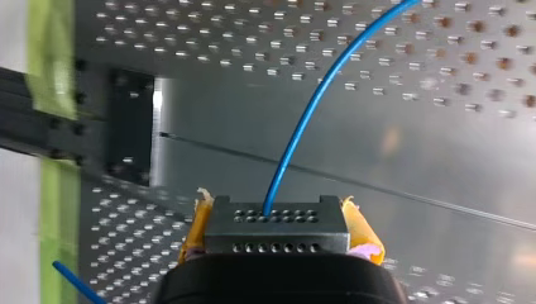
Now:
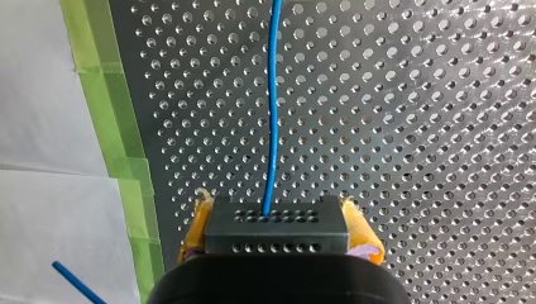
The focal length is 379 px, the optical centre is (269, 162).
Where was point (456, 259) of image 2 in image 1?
out of view
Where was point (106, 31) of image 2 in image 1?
[69, 216]
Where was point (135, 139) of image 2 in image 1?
out of view
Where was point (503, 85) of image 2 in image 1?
out of view
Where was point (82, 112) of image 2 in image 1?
[30, 269]
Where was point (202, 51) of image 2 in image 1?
[144, 264]
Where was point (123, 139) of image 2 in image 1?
out of view
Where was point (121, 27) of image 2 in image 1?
[82, 219]
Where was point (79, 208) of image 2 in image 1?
out of view
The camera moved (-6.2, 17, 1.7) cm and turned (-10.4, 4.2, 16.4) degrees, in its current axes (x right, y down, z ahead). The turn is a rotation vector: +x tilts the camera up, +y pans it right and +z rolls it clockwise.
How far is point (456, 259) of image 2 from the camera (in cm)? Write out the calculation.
Match in image 1: out of view, so can't triangulate
Depth by eye ≈ 40.7 cm
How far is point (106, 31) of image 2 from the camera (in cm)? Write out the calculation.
Match in image 1: (69, 216)
Lens distortion: small
With the camera's turn undone = (69, 216) rotated by (10.4, -4.2, -16.4) degrees = (52, 208)
Parallax in y = 208 - 31 = 177 px
Pixels from centre = 208 - 162 = 46 px
Depth = (focal length · move down - pixels from centre · move ahead) / parallax = (379 · 17 - 46 · 1.7) / 177 = (6443 - 78.2) / 177 = 6364.8 / 177 = 36.0 cm
